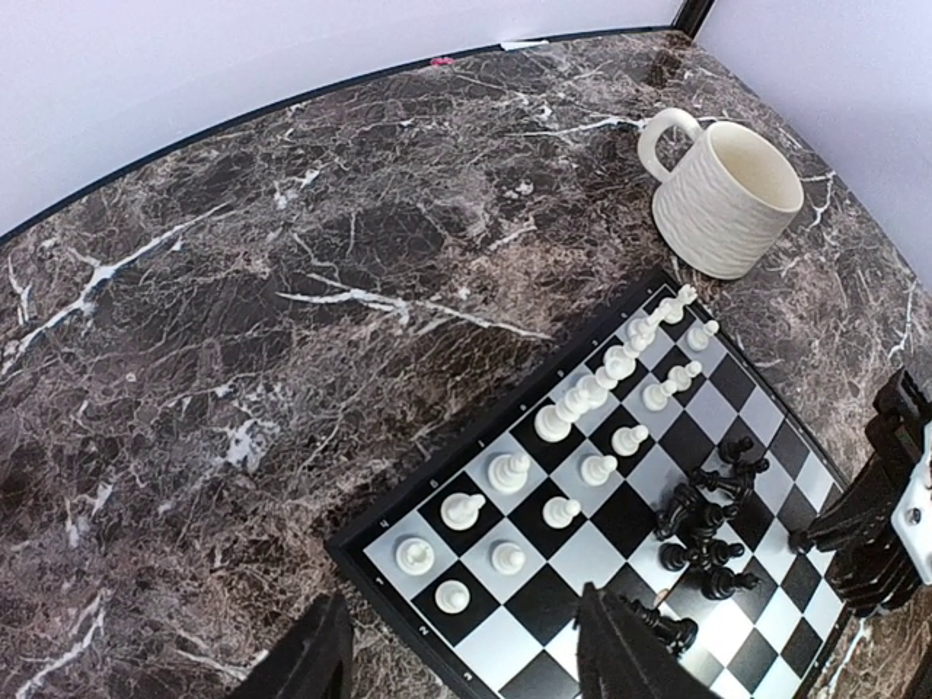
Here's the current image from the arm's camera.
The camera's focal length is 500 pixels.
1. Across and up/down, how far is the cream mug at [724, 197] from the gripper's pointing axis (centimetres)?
18.0 cm right / 6.3 cm up
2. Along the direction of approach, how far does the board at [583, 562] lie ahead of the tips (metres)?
0.108 m
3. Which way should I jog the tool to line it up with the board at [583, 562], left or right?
right
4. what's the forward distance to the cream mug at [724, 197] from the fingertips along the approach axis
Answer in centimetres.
25.1 cm
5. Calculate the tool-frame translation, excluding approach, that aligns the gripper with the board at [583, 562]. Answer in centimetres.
6.3 cm right / 10.7 cm down
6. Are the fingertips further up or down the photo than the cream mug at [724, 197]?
down
